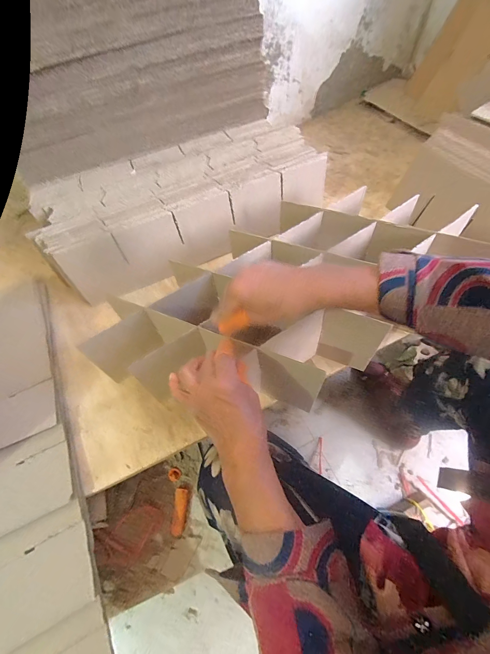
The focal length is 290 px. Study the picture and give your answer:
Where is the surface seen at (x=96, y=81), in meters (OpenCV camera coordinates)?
(-0.272, -0.449, 0.527)

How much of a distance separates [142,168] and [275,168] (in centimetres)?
28.2

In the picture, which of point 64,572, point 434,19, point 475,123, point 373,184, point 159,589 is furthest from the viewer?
point 434,19

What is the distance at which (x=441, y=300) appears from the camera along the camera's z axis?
0.838 ft

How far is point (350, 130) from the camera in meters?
0.85

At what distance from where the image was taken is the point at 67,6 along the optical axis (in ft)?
1.45

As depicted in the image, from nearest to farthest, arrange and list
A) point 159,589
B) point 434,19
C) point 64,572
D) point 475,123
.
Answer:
point 64,572
point 159,589
point 475,123
point 434,19

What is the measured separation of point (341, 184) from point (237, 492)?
75.0 cm

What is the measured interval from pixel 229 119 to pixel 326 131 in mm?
344

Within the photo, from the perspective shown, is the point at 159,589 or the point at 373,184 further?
the point at 373,184

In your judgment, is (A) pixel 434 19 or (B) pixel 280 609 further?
(A) pixel 434 19

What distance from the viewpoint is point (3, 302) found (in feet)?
1.99

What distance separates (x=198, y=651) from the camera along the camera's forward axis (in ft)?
1.90

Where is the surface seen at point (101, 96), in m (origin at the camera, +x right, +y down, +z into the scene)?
(-0.273, -0.438, 0.547)

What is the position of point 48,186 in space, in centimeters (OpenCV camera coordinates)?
(-40.6, -29.0, 59.7)

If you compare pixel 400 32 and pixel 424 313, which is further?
pixel 400 32

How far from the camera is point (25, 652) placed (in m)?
0.33

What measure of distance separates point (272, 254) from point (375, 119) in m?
0.72

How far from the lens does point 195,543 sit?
18.48 inches

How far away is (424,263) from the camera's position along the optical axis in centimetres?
27.0

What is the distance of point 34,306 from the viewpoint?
59.9 centimetres

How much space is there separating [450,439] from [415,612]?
1.956 feet

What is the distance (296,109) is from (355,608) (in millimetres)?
1101
